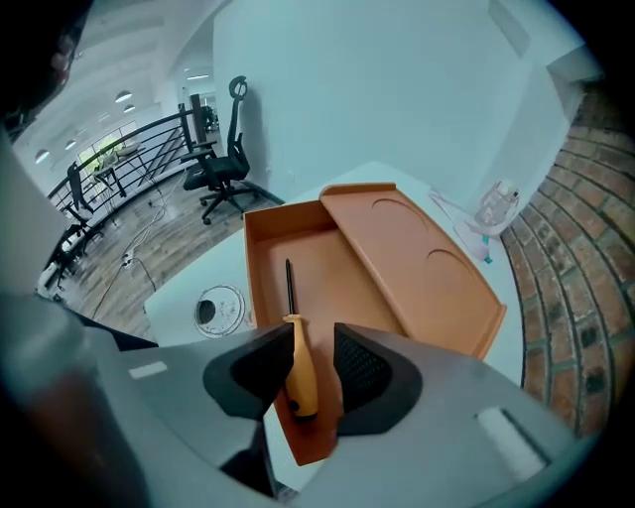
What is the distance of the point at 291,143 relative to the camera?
0.935m

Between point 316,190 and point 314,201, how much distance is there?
160mm

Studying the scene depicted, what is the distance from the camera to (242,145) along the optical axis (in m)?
1.272

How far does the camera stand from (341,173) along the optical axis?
846 mm

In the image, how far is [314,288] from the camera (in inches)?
7.08

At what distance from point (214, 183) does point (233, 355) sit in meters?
1.399

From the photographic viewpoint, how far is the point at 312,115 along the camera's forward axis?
71.5cm

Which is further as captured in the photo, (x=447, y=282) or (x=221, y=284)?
(x=221, y=284)

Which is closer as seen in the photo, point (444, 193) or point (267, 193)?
point (444, 193)

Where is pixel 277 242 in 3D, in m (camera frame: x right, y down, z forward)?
(-0.057, -0.013, 0.217)

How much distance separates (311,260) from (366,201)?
0.366ft

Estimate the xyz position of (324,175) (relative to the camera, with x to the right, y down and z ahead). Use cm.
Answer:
(6.0, -51.3, 93.7)

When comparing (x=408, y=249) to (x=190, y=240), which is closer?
(x=408, y=249)

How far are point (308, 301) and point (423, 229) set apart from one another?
17.4 cm

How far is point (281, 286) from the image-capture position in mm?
178

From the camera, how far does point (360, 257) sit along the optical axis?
0.142 metres

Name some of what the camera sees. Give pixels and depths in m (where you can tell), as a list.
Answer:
- screwdriver (299, 362)
- container (332, 273): 0.194 m

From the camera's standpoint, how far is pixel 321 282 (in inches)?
7.30
